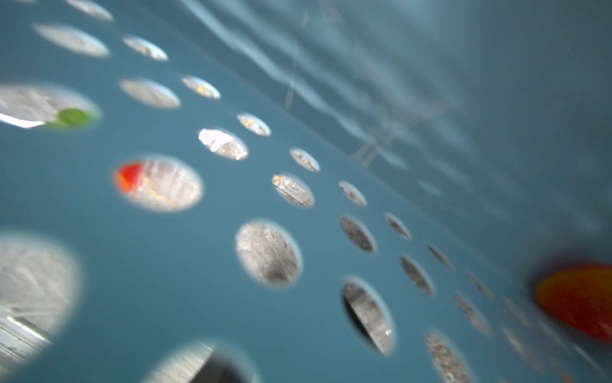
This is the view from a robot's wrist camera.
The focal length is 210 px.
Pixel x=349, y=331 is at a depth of 5.5 cm.
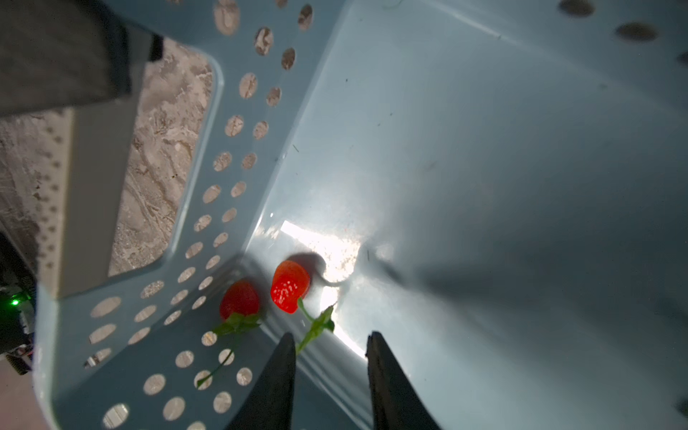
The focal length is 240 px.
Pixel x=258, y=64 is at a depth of 8.4 cm.
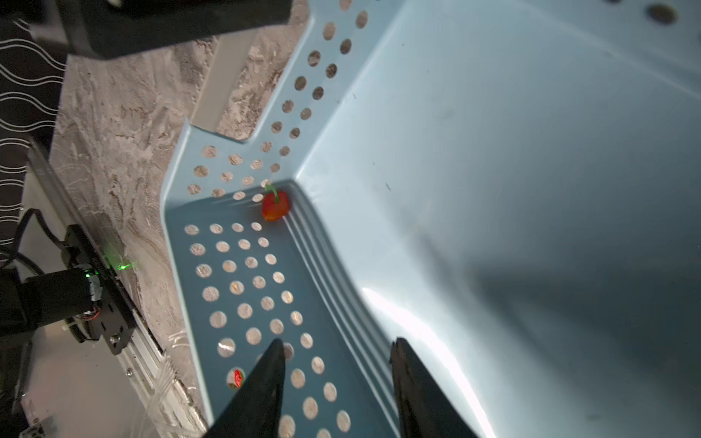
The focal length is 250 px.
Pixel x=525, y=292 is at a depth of 14.0 cm.
